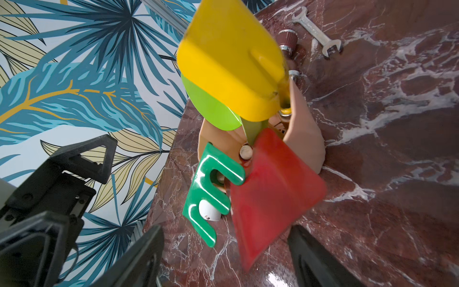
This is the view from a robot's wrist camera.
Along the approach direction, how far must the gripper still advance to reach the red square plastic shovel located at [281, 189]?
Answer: 0.007 m
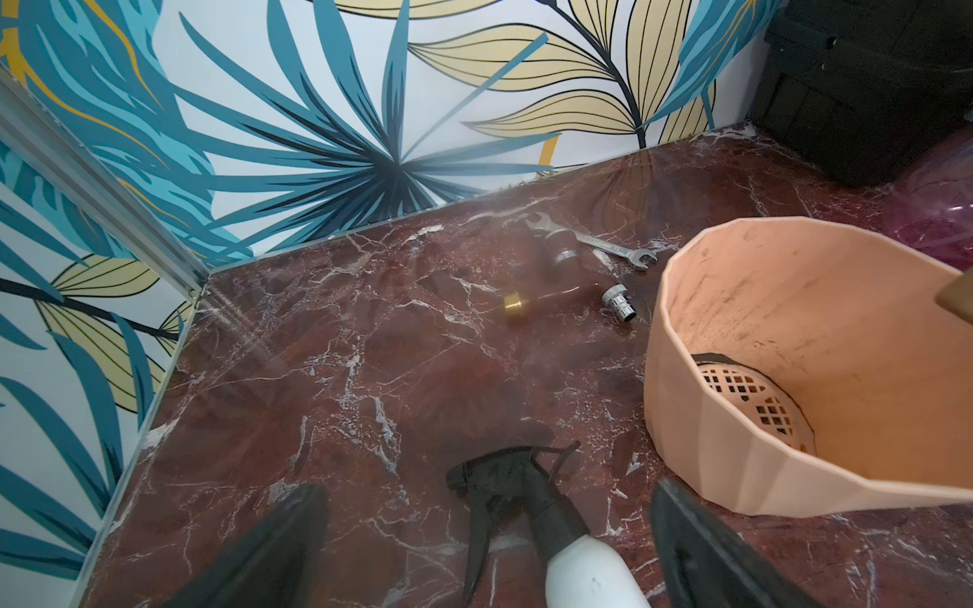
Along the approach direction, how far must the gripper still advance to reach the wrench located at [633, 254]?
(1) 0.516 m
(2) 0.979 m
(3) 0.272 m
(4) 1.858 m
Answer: 3
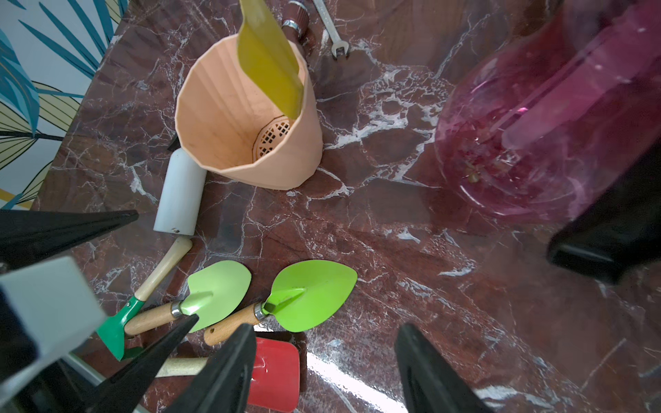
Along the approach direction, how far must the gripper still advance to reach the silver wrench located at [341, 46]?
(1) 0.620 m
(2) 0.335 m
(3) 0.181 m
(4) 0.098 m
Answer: 2
